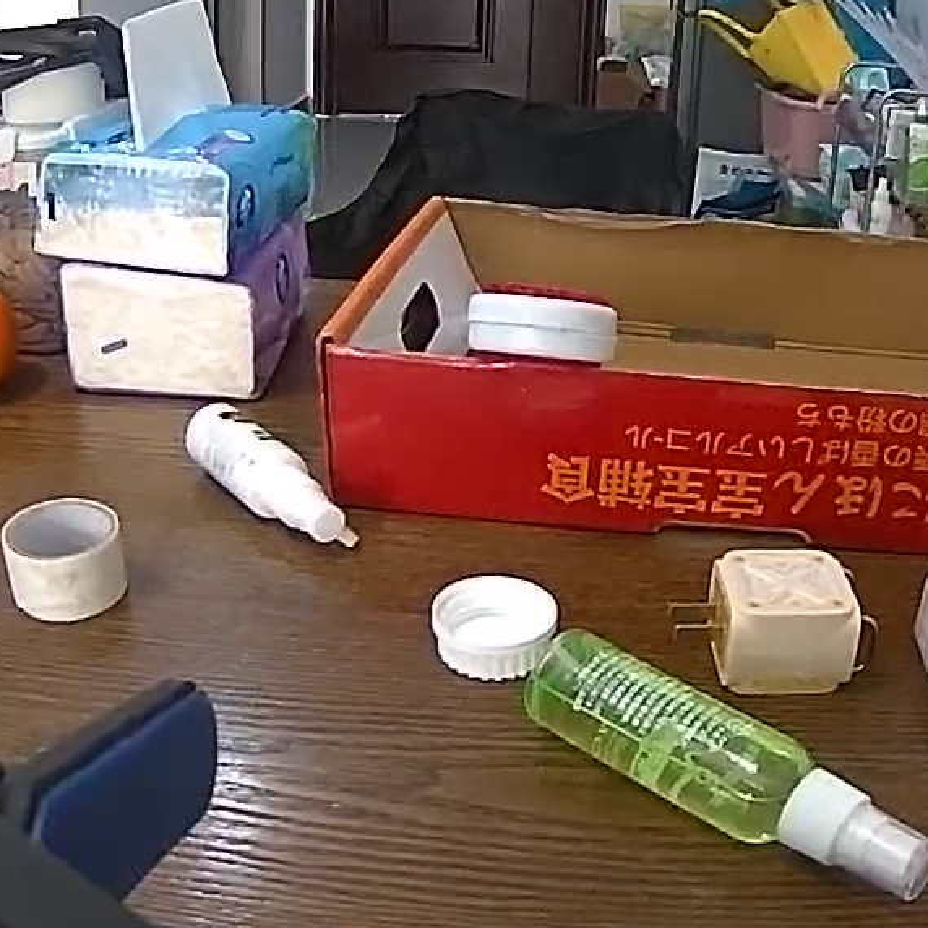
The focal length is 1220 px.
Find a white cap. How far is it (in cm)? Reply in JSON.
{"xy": [492, 628], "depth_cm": 39.8}
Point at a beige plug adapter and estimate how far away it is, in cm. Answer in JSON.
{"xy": [782, 620], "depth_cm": 38.2}
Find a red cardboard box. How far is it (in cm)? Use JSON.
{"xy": [726, 466], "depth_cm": 46.7}
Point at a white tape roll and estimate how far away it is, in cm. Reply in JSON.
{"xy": [62, 558], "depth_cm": 41.8}
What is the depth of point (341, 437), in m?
0.472
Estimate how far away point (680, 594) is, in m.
0.447
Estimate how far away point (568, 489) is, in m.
0.476
